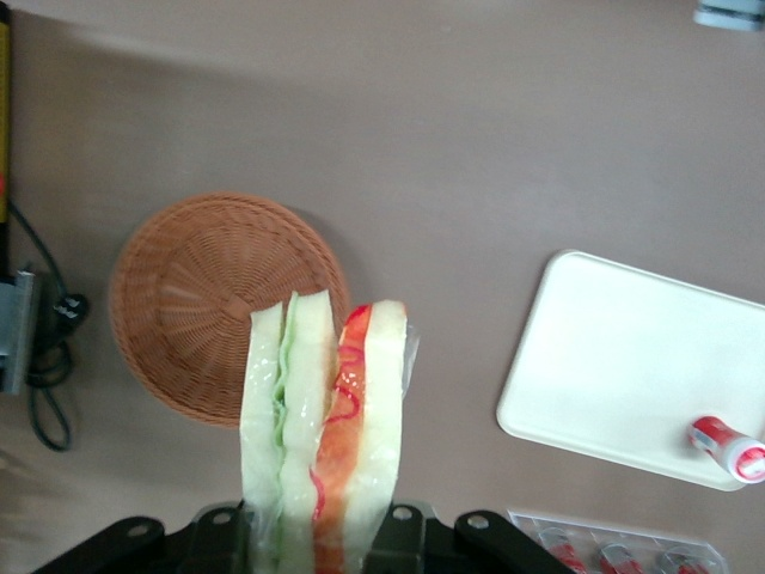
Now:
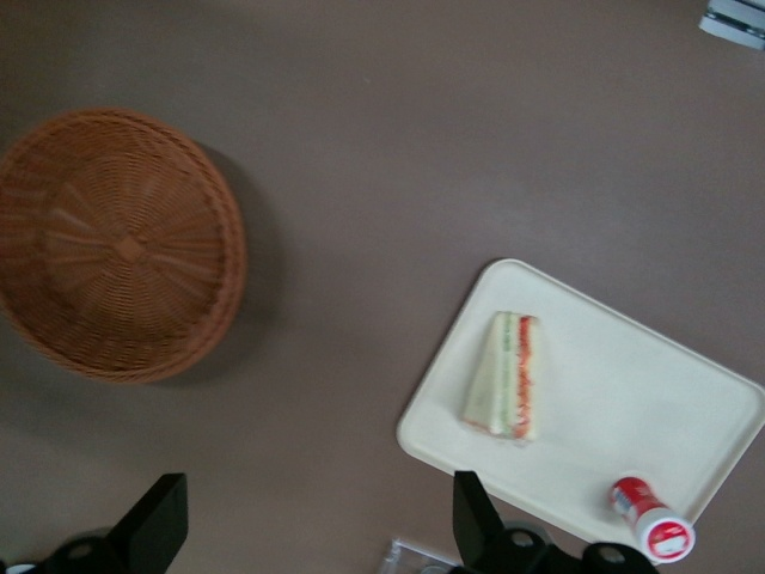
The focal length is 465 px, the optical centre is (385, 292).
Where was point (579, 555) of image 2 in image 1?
[673, 494]
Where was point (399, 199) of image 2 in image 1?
[464, 219]
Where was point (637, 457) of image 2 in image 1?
[706, 397]
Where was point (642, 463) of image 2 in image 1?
[710, 402]
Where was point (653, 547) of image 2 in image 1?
[742, 471]
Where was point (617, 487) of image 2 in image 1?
[695, 427]
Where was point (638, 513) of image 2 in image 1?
[719, 445]
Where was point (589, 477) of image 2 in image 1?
[668, 423]
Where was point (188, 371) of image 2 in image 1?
hidden
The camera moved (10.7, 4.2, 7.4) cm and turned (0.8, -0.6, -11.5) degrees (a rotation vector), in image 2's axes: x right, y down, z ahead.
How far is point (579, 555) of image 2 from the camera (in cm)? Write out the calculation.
Match in image 1: (673, 494)
Lens distortion: small
With the camera's turn undone = (673, 494) rotated by (-0.8, 0.6, 11.5) degrees = (634, 558)
Disparity in x = 634 - 579 = 55 px
Pixels from centre = 634 - 385 = 249 px
Depth = (focal length × move right - pixels from centre × move ahead) / disparity = (465 × 10.7 - 249 × 7.4) / 55 = (4975.5 - 1842.6) / 55 = 3132.9 / 55 = 57.0 cm
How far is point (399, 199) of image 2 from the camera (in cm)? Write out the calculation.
Match in image 1: (464, 219)
Lens distortion: small
With the camera's turn undone = (464, 219) rotated by (-0.8, 0.6, 11.5) degrees = (481, 243)
Disparity in x = 481 - 399 = 82 px
Pixels from centre = 481 - 385 = 96 px
Depth = (focal length × move right - pixels from centre × move ahead) / disparity = (465 × 10.7 - 96 × 7.4) / 82 = (4975.5 - 710.4) / 82 = 4265.1 / 82 = 52.0 cm
